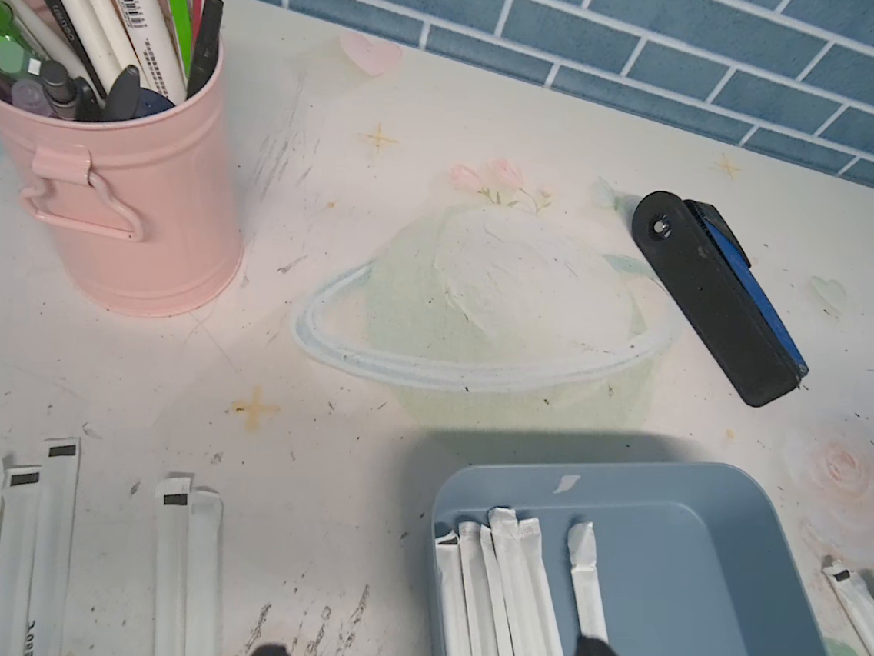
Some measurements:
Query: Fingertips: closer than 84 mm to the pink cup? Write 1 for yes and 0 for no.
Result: 0
